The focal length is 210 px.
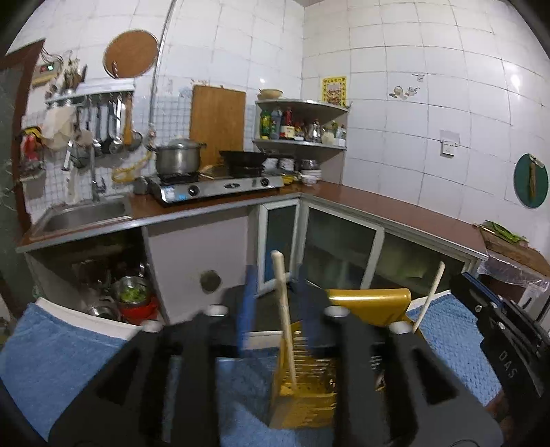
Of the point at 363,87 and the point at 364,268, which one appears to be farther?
the point at 363,87

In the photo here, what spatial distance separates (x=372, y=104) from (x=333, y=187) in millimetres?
749

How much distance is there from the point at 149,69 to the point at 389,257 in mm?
1774

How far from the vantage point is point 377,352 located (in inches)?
2.45

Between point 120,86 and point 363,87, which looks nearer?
point 120,86

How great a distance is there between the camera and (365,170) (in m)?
1.539

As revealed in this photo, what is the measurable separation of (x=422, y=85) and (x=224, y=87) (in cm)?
145.4

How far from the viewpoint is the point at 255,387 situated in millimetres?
215

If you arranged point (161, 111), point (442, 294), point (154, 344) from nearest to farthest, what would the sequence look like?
point (154, 344)
point (442, 294)
point (161, 111)

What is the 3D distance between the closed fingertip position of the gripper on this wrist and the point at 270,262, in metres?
1.206

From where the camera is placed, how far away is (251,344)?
0.937 feet

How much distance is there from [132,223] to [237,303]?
797mm

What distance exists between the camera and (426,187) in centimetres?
120.0

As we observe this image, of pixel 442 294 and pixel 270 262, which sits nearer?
pixel 442 294

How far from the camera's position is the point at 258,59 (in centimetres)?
139.5

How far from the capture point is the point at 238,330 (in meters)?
0.072

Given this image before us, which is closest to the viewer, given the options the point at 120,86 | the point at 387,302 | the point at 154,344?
the point at 154,344

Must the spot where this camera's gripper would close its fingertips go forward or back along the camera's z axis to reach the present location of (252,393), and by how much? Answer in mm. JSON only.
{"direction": "forward", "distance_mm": 75}

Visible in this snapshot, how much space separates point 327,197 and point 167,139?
1070 mm

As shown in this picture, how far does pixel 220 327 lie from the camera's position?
7.2cm

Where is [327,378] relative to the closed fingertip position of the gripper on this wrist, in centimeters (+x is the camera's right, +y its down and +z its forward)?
(6.9, 17.7, 8.7)

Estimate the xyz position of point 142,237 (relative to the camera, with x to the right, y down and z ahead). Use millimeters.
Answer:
(-536, 74, 743)

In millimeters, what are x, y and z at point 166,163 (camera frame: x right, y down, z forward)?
(-520, -269, 907)

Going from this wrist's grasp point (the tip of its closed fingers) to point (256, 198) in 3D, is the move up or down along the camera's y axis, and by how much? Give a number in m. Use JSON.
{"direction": "up", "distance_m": 0.139}

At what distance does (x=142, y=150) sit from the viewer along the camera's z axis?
3.541 feet

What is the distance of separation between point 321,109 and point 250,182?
3.041ft

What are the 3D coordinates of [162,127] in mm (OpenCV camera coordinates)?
(-712, -585, 1120)
